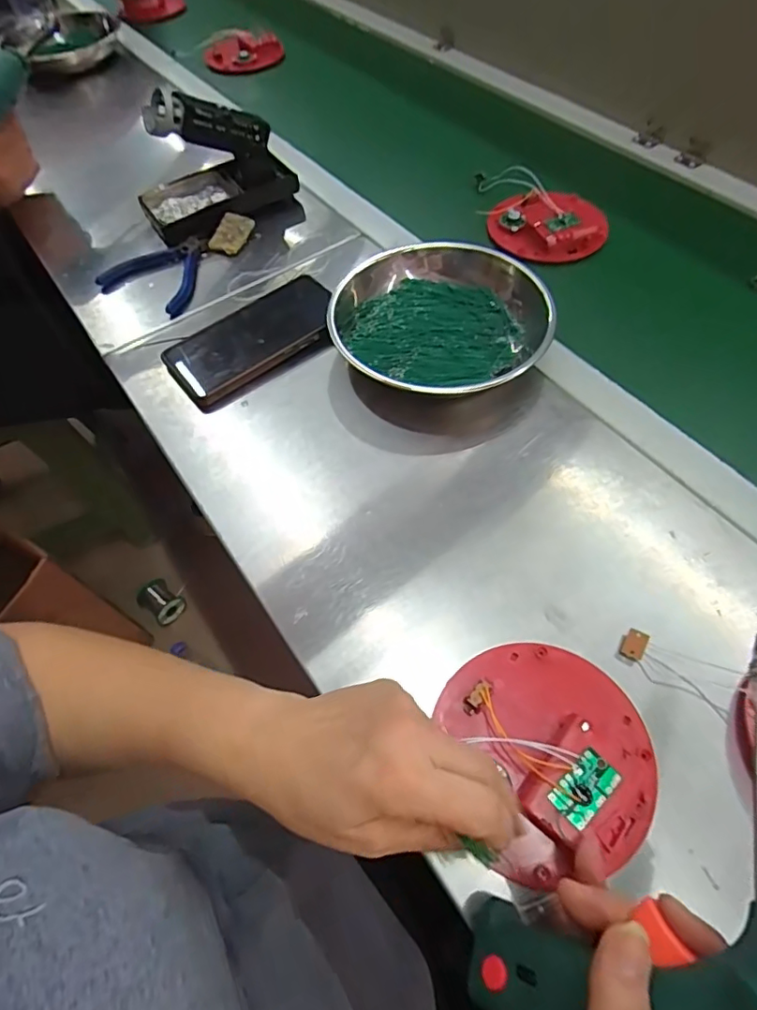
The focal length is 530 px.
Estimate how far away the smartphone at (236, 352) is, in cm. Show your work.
Edge pixels: (178, 385), (330, 295)
Actual span across the view ≈ 16.1 cm
Span in the image = √((330 - 178)² + (385 - 295)²) = 177 px
Distance = focal length · actual span / span in the image = 530 · 16.1 / 177 = 48.2 cm
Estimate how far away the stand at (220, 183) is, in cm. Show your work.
Edge pixels: (139, 196), (294, 196)
Actual span across the view ≈ 16.6 cm
Span in the image = 294 - 139 = 155 px
Distance = focal length · actual span / span in the image = 530 · 16.6 / 155 = 56.8 cm
